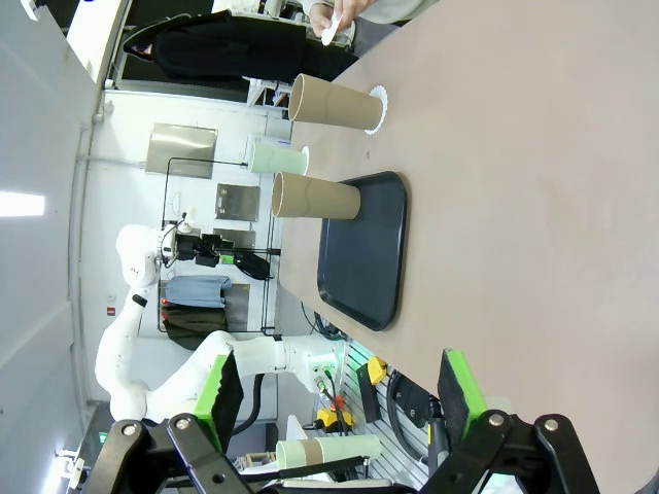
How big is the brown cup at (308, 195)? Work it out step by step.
Real span ≈ 16.9 cm
Opposite edges: (272, 194), (359, 197)
Apparent span = sqrt((359 - 272)^2 + (197 - 194)^2) = 87 px
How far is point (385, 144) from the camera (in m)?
0.631
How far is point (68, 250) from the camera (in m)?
3.380
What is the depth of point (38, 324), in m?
2.570
